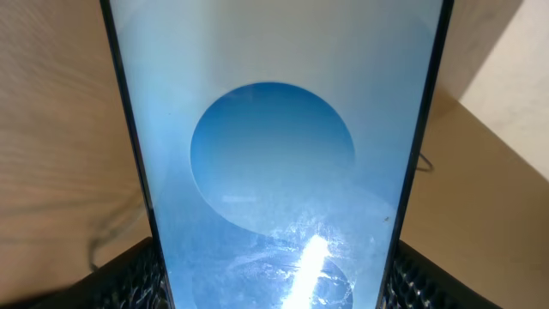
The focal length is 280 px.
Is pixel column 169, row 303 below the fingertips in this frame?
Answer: Yes.
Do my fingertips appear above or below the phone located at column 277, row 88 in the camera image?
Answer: In the camera image, the fingertips are below the phone located at column 277, row 88.
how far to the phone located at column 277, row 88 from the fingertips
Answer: I estimate 5.7 cm.
